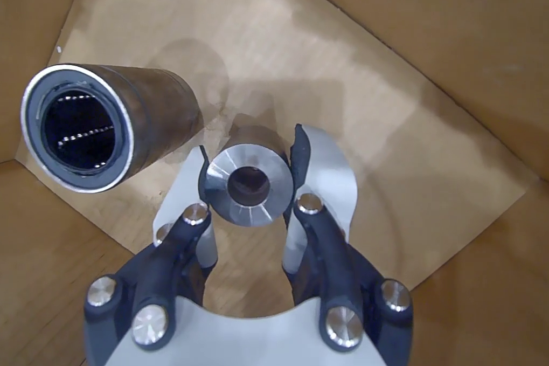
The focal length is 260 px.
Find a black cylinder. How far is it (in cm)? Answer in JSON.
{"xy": [93, 125], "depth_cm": 11.9}
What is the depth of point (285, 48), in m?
0.139
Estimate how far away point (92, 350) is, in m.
0.061
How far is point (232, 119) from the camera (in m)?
0.155
